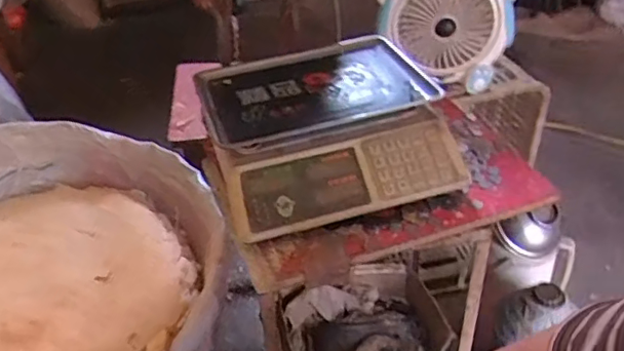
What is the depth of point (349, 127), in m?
0.806
